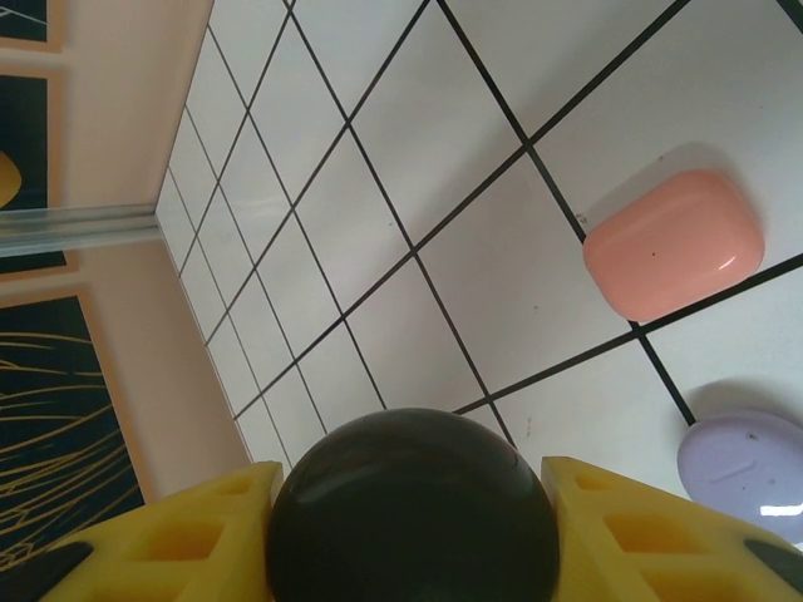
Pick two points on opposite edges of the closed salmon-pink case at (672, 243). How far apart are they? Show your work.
Real size ~ 4.3 cm
Edges: (644, 196), (706, 297)
Size in the image = sqrt((706 - 644)**2 + (297 - 196)**2) = 119 px
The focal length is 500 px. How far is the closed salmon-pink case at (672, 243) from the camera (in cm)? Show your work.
Depth = focal length * real size / size in the image = 500 * 4.3 / 119 = 18.1 cm
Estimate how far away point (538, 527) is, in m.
0.075
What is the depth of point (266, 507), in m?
0.077
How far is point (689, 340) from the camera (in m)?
0.200
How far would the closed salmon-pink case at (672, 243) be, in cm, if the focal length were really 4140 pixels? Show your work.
Depth = focal length * real size / size in the image = 4140 * 4.3 / 119 = 149.6 cm
